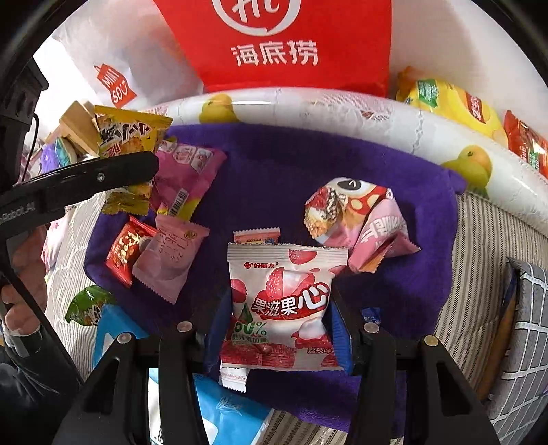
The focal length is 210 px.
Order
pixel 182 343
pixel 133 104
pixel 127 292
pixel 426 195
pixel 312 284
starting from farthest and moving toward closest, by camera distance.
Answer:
pixel 133 104, pixel 127 292, pixel 426 195, pixel 312 284, pixel 182 343

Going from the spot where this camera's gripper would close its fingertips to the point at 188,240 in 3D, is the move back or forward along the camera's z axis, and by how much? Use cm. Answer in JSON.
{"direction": "forward", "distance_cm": 4.2}

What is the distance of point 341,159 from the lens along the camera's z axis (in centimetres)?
16.9

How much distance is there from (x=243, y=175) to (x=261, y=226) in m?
0.06

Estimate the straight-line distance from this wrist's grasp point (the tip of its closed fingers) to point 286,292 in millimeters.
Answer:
26

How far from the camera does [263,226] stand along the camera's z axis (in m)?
0.18

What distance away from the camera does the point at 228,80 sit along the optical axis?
20.2 centimetres

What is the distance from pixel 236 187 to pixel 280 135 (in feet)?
0.21

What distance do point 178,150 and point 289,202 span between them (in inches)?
4.83

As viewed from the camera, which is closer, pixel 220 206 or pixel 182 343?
pixel 182 343

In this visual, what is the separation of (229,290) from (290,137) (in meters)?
0.14

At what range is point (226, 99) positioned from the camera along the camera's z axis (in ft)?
0.57

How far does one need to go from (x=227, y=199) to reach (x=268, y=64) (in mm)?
149

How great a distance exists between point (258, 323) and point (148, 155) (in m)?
0.11

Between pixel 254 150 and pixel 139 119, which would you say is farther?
pixel 254 150

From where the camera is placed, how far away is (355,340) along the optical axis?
69mm

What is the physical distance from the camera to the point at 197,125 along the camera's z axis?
20.5cm

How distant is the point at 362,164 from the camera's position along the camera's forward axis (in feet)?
0.53

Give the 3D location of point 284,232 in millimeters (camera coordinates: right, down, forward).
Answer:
(5, 0, 174)

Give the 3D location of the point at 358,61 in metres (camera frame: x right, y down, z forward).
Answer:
(0.070, -0.150, 0.129)

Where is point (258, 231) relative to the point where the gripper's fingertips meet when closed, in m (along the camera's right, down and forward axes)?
(-0.018, -0.037, 0.047)

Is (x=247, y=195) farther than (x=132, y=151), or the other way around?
(x=247, y=195)

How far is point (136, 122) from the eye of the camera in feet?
0.35

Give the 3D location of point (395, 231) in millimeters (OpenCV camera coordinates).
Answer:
(71, -1, 115)

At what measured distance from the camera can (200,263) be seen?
0.589 ft

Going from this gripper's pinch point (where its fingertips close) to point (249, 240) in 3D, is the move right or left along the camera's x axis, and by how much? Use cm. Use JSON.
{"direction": "left", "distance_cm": 2.5}

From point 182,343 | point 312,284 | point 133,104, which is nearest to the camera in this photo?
point 182,343
